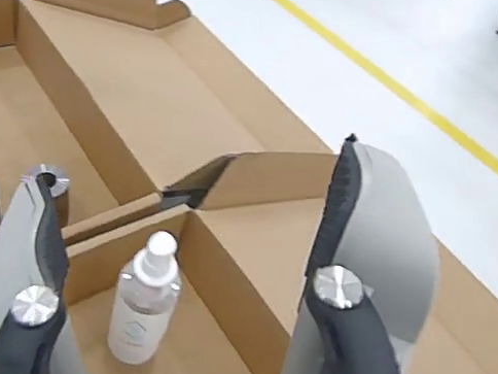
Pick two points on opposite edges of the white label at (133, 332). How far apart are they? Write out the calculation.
Actual span ≈ 3.5 cm
Endpoints: (110, 326), (159, 340)
Span in pixels = √((159 − 110)² + (340 − 326)²) = 51 px
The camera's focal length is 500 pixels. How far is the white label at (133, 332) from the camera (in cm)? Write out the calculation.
Depth = focal length × actual span ÷ span in pixels = 500 × 3.5 ÷ 51 = 34.3 cm
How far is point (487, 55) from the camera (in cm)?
243.8
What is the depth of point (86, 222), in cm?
36.7
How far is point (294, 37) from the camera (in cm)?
202.9
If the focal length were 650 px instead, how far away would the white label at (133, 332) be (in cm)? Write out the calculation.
Depth = focal length × actual span ÷ span in pixels = 650 × 3.5 ÷ 51 = 44.6 cm
